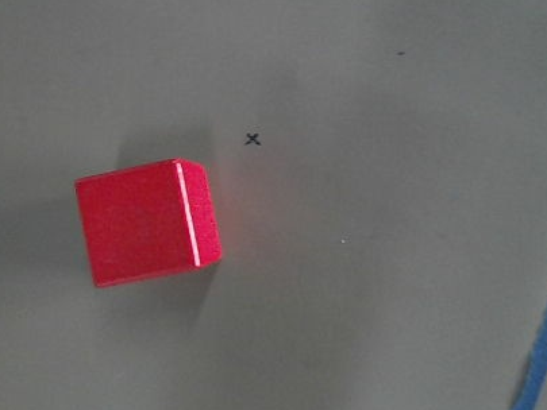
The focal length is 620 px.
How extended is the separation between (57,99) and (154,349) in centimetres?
14.1

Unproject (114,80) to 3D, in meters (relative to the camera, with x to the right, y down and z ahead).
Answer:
(-0.083, -0.065, 0.324)

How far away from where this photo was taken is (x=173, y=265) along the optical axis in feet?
0.88

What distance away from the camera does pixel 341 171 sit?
308mm

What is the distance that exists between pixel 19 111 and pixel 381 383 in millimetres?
234

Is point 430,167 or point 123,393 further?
point 123,393

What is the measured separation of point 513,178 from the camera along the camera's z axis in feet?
0.97

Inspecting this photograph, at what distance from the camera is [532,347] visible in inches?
11.67

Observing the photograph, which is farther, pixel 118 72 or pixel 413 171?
pixel 118 72

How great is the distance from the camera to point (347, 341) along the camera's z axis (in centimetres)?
30.8

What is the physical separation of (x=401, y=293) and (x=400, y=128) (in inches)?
3.15

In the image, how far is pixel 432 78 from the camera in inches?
11.89

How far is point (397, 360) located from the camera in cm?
30.5

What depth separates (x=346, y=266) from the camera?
1.010 ft

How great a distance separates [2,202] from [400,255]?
0.21 meters

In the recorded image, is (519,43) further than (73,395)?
No

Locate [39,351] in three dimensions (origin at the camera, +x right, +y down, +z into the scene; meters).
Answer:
(-0.123, 0.077, 0.329)

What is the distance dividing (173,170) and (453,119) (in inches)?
5.35

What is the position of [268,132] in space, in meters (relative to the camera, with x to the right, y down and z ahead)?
(-0.003, -0.036, 0.313)

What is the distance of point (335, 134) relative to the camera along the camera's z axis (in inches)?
12.14
